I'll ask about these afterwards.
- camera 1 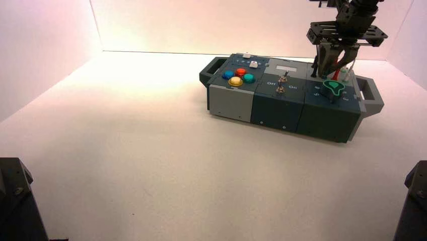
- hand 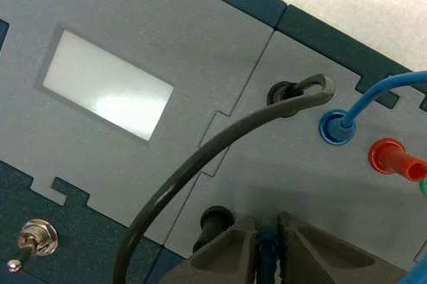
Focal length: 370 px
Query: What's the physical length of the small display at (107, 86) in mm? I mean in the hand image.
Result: 49
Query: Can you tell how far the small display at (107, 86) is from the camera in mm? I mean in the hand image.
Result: 144
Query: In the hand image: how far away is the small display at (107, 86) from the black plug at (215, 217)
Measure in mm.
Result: 67
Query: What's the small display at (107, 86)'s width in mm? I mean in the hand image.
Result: 25
